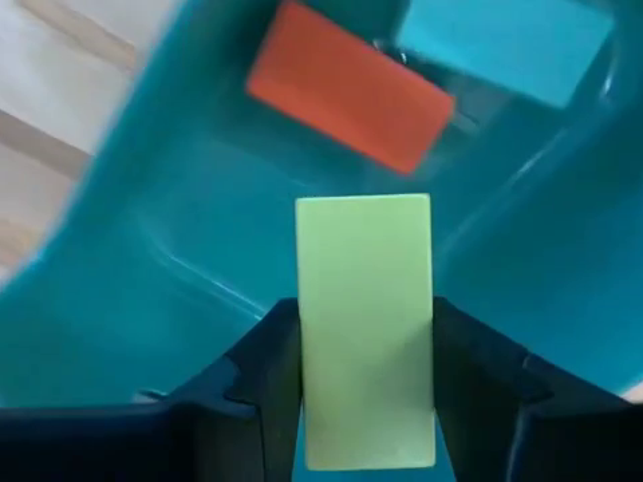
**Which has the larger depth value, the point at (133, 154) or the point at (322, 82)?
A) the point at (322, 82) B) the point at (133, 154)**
B) the point at (133, 154)

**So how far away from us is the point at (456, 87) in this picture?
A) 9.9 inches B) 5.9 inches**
B) 5.9 inches

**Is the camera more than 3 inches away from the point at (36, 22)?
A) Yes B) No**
A) Yes

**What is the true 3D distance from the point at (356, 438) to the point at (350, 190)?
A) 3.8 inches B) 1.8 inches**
A) 3.8 inches

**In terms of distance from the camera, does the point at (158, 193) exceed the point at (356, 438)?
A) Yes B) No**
A) Yes

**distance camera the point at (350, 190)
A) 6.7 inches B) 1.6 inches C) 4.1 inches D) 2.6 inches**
A) 6.7 inches

